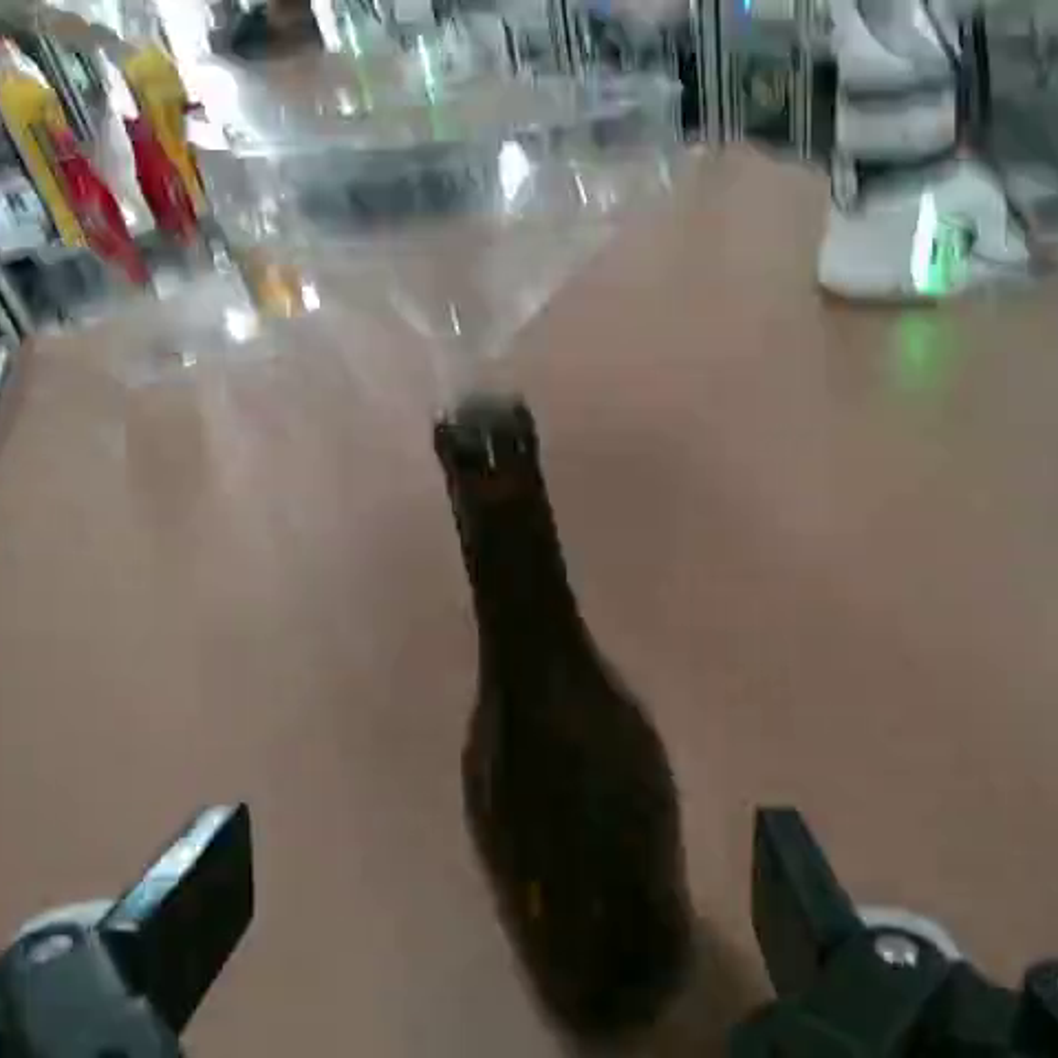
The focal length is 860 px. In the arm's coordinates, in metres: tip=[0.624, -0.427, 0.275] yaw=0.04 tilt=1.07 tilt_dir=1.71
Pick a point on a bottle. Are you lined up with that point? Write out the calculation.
Bottle: at (560, 772)
Going straight down, the gripper lands: below the picture
Offset right in the picture ≈ -0.009 m
Offset up in the picture ≈ 0.092 m
Picture right, in the arm's axes = (cos(yaw), sin(yaw)) = (cos(0.04), sin(0.04)) = (0.999, 0.040)
Picture up, in the arm's axes = (-sin(yaw), cos(yaw)) = (-0.040, 0.999)
Move = offset right · picture right + offset up · picture up = -0.009 · (0.999, 0.040) + 0.092 · (-0.040, 0.999) = (-0.013, 0.092) m
New position = tip + move = (0.624, -0.427) + (-0.013, 0.092) = (0.611, -0.335) m
Length of the move = √((-0.013)² + 0.092²) = 0.093 m
Lined up (within 0.02 m)? 0.093 ≥ 0.02, so no
